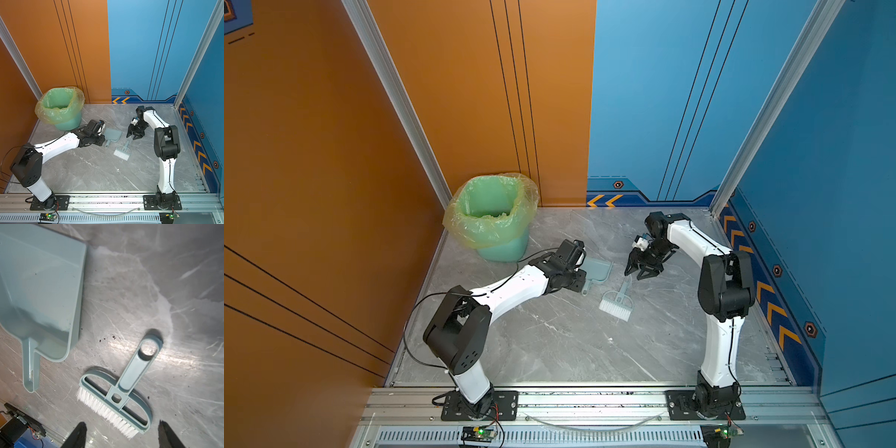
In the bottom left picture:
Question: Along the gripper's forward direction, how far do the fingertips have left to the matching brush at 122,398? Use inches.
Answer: About 2.9 inches, forward only.

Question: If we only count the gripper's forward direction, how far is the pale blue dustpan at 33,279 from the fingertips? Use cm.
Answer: Around 10.6 centimeters to go.

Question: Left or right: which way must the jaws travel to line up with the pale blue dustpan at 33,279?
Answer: For the pale blue dustpan at 33,279, it's left.

